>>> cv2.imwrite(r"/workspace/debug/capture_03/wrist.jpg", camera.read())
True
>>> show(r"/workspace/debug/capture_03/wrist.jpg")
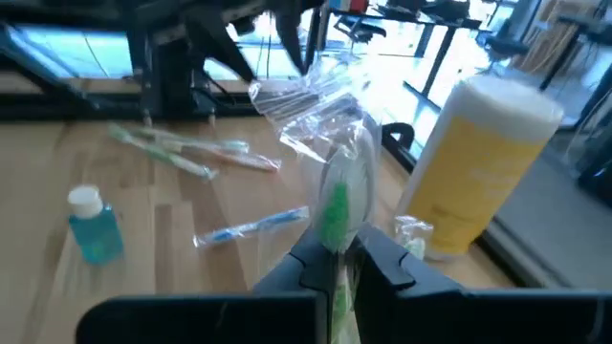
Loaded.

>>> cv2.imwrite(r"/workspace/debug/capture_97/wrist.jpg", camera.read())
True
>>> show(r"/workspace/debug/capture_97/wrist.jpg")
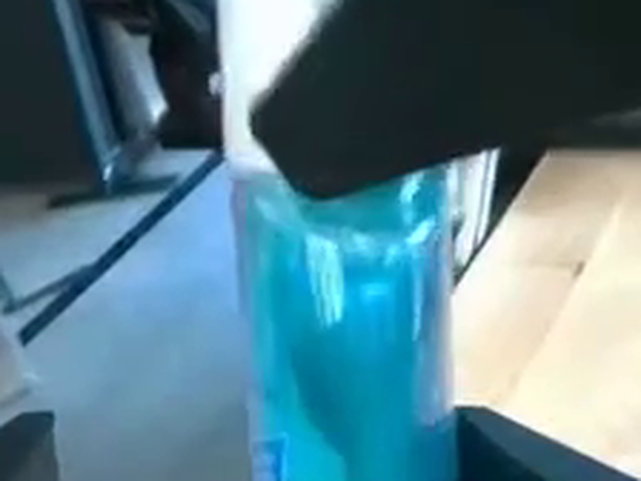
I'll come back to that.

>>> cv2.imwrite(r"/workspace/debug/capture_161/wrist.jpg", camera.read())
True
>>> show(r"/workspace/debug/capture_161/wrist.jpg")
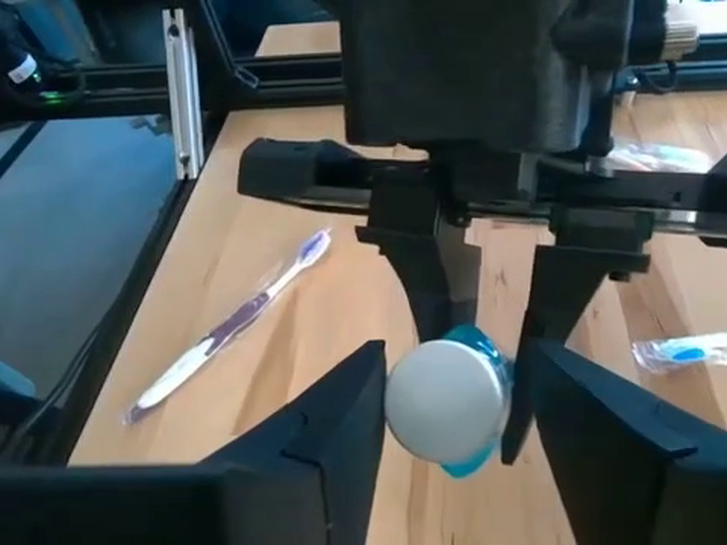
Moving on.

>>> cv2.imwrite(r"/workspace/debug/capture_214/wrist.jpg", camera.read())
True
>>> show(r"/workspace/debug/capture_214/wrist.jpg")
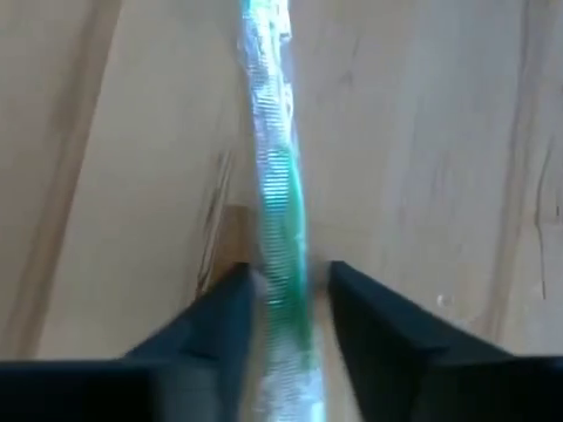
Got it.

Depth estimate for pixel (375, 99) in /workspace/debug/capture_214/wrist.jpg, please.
roughly 8.8 cm
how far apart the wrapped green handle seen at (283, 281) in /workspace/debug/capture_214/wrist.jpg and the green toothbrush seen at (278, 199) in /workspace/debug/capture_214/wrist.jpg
roughly 1.9 cm
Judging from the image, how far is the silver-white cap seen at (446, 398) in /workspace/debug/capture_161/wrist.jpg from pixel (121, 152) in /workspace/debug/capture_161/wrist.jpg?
roughly 209.1 cm
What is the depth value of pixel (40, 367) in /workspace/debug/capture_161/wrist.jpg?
roughly 135.5 cm
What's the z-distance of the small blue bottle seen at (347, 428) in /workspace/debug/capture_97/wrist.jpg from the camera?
roughly 8.3 cm
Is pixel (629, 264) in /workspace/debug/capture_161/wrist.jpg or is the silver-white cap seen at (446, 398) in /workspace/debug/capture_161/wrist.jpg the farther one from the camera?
pixel (629, 264) in /workspace/debug/capture_161/wrist.jpg
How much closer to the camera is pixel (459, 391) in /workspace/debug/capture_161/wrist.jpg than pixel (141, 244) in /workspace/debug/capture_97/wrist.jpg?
223.9 cm
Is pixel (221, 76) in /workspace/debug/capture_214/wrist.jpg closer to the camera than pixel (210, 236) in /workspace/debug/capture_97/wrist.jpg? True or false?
true
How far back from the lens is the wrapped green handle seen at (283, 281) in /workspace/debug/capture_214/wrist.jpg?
roughly 8.8 cm
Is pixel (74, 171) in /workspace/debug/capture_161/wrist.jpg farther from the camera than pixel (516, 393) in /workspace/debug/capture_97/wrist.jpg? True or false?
true
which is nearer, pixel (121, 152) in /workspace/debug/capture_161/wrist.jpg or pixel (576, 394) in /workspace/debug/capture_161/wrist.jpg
pixel (576, 394) in /workspace/debug/capture_161/wrist.jpg
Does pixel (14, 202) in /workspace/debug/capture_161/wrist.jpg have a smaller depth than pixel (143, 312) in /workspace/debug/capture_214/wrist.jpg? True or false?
false
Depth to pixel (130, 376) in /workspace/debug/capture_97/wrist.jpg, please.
roughly 183.1 cm
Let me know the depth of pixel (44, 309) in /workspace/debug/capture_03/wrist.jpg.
roughly 26.8 cm
